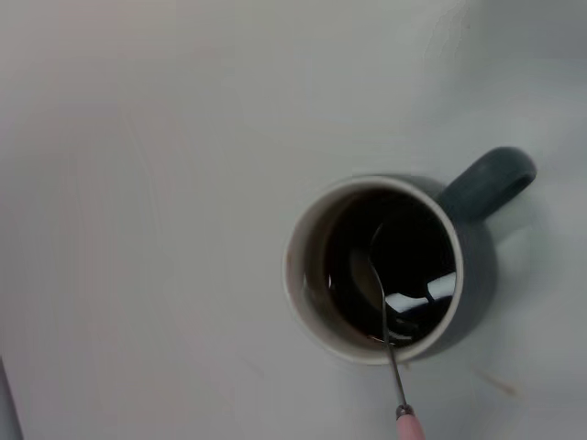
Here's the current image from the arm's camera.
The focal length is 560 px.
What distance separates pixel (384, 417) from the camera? around 31.7 cm
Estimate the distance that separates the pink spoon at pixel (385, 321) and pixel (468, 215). around 8.4 cm
